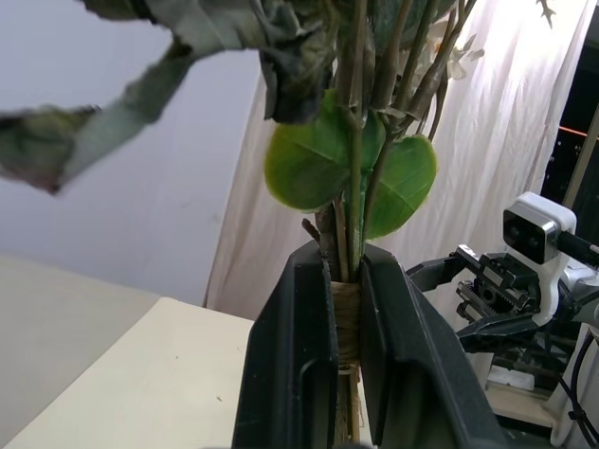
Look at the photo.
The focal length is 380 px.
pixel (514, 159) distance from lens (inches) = 46.3
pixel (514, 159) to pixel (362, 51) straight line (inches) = 51.2
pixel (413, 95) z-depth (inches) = 3.3
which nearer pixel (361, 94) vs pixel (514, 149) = pixel (361, 94)
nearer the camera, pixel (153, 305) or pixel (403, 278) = pixel (403, 278)
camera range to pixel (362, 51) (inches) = 3.0
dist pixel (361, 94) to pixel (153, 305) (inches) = 24.8
